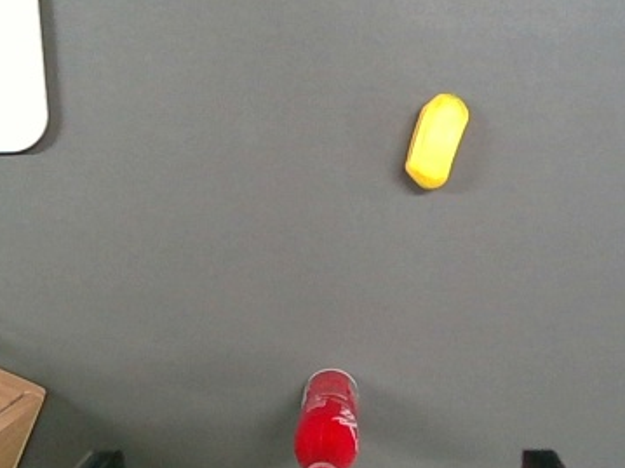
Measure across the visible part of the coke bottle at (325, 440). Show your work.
Real size ≈ 5.0 cm
Endpoints: (295, 440), (359, 440)
Apparent size = 359 − 295 = 64 px
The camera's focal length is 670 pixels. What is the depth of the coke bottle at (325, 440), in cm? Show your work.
Distance = focal length × real size / apparent size = 670 × 5.0 / 64 = 52.3 cm
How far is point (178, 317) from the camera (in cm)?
63.5
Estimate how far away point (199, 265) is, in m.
0.628
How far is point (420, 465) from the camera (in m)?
0.664
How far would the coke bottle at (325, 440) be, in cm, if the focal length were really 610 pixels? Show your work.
Distance = focal length × real size / apparent size = 610 × 5.0 / 64 = 47.7 cm
